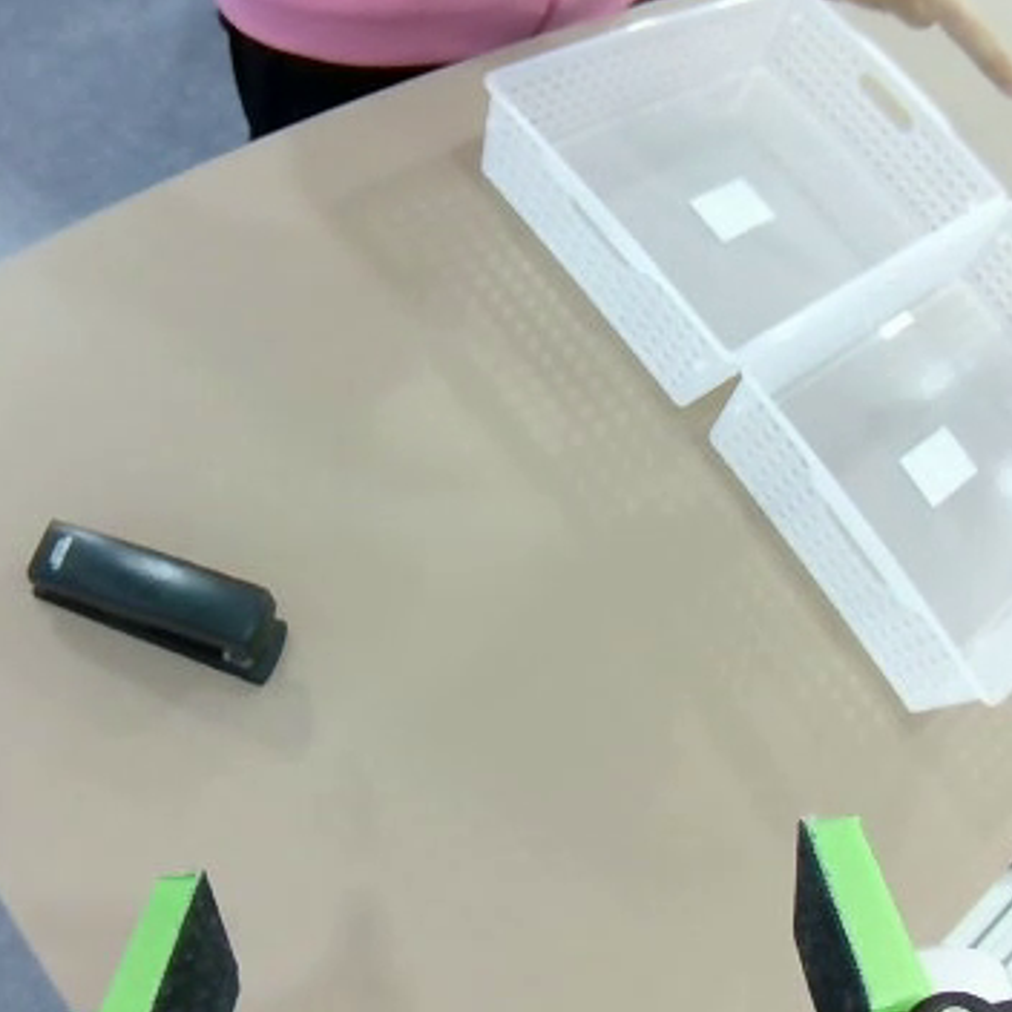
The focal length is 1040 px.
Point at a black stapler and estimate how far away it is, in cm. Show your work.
Location: (205, 616)
Edge pixels: (39, 549), (282, 644)
Size in the image = √((282 − 39)² + (644 − 549)²) = 261 px
Actual size ≈ 11.9 cm
Distance from the camera = focal length × actual size / size in the image = 1040 × 11.9 / 261 = 47.4 cm
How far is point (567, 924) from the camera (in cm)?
47.0
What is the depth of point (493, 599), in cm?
51.5
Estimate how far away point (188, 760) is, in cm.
46.5
